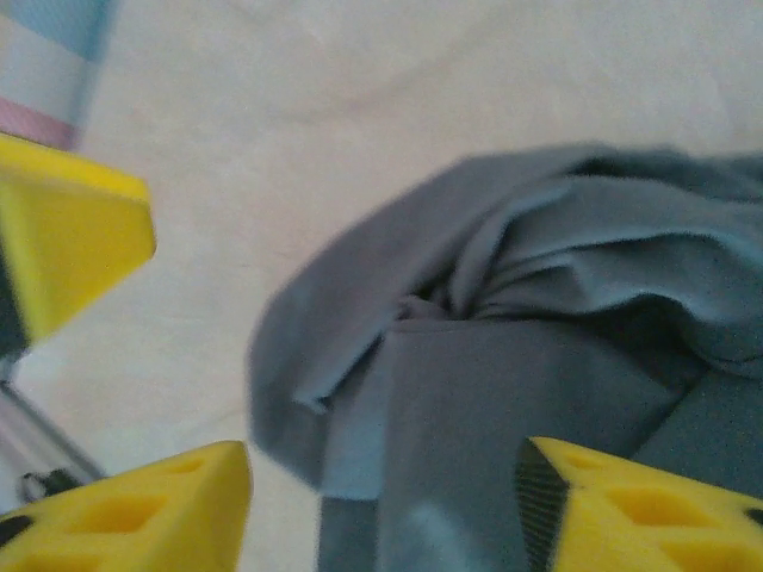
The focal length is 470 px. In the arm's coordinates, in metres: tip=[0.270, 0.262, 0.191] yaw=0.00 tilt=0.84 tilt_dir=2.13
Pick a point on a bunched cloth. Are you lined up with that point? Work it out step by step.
Bunched cloth: pixel (525, 358)
Where the gripper would land if lowered vertically: (501, 434)
Offset right in the picture ≈ 0.008 m
Offset up in the picture ≈ 0.026 m
Picture right, in the arm's axes = (cos(yaw), sin(yaw)) = (cos(0.00), sin(0.00)) = (1.000, 0.000)
Picture up, in the arm's axes = (-sin(yaw), cos(yaw)) = (0.000, 1.000)
Move = offset right × picture right + offset up × picture up = 0.008 × (1.000, 0.000) + 0.026 × (0.000, 1.000) = (0.008, 0.026) m
Target = tip + move = (0.270, 0.262) + (0.008, 0.026) = (0.278, 0.288) m
Distance to move = √(0.008² + 0.026²) = 0.027 m
Lined up (within 0.02 m)? 0.027 ≥ 0.02, so no
